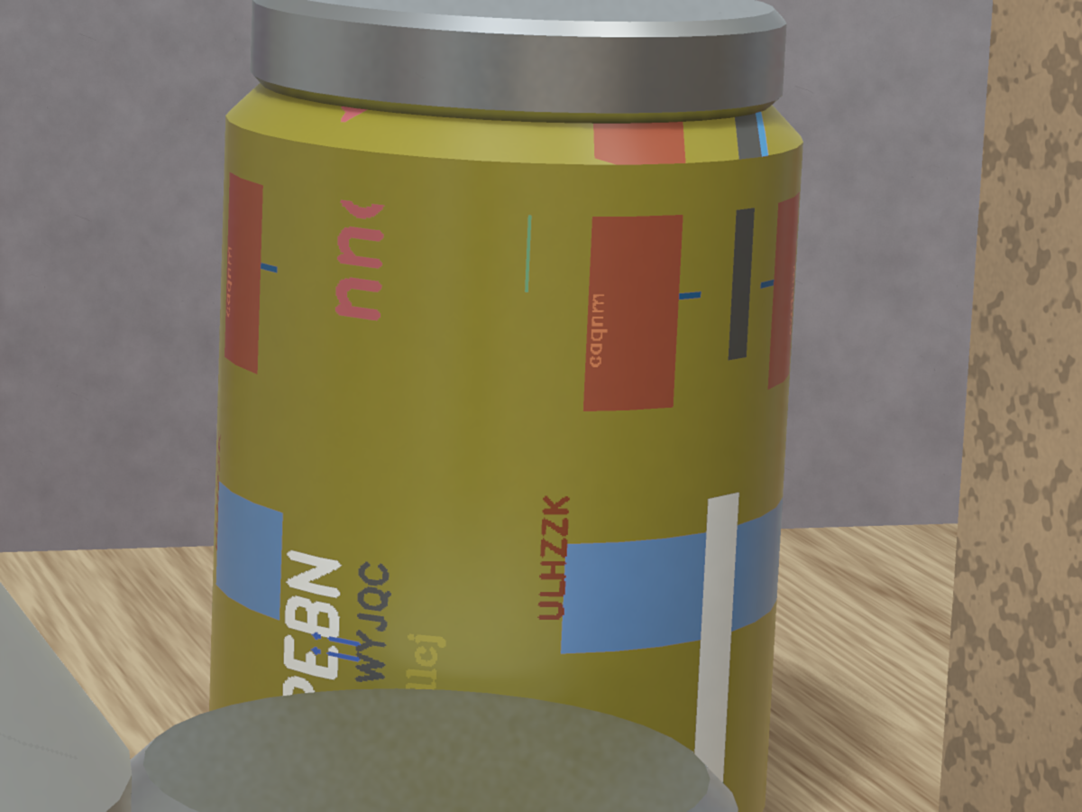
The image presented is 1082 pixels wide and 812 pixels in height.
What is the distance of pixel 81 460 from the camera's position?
3.928 metres

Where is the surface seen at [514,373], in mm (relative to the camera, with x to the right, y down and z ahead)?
(-4, -5, 536)

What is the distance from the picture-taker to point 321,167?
0.541 m

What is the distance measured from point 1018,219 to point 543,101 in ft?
0.270

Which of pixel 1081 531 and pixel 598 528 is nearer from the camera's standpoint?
pixel 1081 531

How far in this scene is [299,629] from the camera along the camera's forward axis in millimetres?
555

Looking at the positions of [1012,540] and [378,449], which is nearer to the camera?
[1012,540]

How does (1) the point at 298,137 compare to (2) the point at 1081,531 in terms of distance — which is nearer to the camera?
(2) the point at 1081,531

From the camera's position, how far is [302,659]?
55.5 cm

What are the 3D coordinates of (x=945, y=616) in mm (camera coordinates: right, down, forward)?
(81, 42, 743)

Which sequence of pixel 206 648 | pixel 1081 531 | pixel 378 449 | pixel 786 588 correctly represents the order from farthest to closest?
pixel 786 588, pixel 206 648, pixel 378 449, pixel 1081 531

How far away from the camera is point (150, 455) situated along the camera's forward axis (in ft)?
12.812

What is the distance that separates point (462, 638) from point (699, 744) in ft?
0.141

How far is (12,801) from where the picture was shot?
0.811 ft

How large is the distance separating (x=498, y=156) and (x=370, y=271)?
26 millimetres

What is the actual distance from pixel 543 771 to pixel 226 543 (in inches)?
3.46

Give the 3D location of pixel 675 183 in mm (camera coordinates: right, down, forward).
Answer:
(20, -32, 538)

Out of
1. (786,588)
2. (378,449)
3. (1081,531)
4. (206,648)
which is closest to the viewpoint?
(1081,531)

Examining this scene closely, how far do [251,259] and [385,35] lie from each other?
0.043m

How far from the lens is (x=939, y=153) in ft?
11.869

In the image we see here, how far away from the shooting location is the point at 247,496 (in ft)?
1.843

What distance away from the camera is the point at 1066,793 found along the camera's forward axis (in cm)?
48.0

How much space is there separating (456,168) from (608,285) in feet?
0.092
